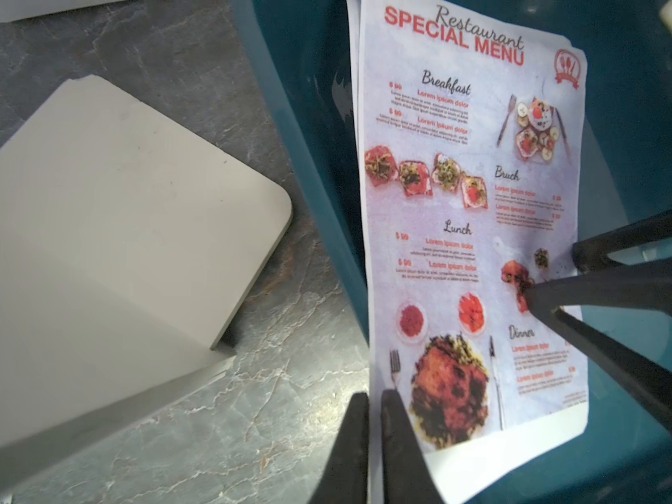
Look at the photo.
How deep is the menu at (470, 86) relative to the fingertips, in the gripper's pointing direction?
Options: 104 mm | 54 mm | 28 mm | 15 mm

104 mm

How far do I shift left or right to line up with the menu at (470, 86)?
Options: left 53 mm | right 53 mm

right 53 mm

